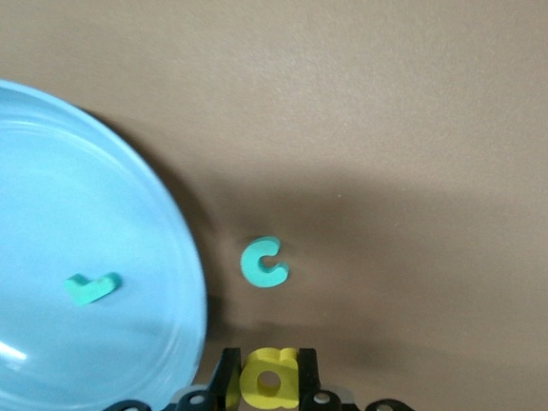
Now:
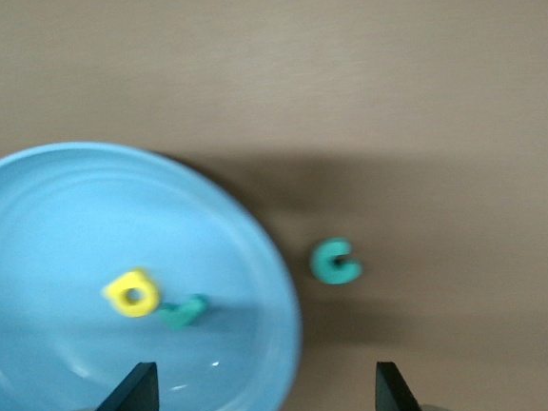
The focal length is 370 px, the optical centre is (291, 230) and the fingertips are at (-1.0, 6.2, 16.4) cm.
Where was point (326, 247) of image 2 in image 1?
[258, 245]
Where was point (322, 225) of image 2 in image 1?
[261, 220]
